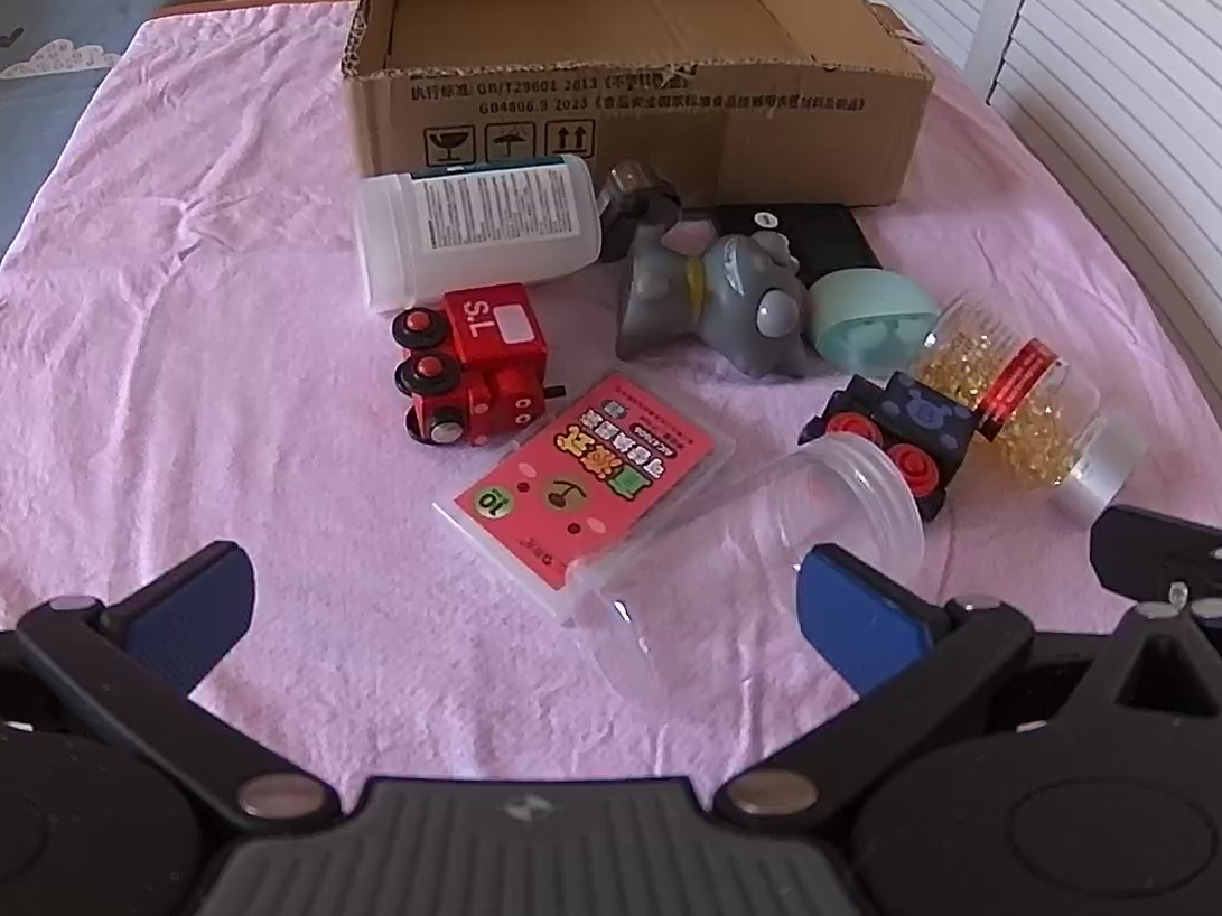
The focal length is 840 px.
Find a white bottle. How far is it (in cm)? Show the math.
Pixel: (476, 234)
Edges: (356, 249), (597, 207)
Span in the image = sqrt((597 - 356)^2 + (249 - 207)^2) = 245 px
Real span: about 8.4 cm
Depth = focal length * real span / span in the image = 840 * 8.4 / 245 = 28.8 cm
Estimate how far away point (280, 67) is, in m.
0.459
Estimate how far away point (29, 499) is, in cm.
25.7
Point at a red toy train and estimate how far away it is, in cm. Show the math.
Pixel: (476, 363)
Edges: (453, 291), (493, 440)
Span in the image = sqrt((493 - 453)^2 + (440 - 291)^2) = 154 px
Real span: about 5.4 cm
Depth = focal length * real span / span in the image = 840 * 5.4 / 154 = 29.5 cm
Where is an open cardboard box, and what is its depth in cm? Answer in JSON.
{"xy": [639, 128], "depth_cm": 32.9}
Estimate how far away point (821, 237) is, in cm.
35.2
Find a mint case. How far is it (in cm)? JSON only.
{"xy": [868, 324], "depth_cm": 29.8}
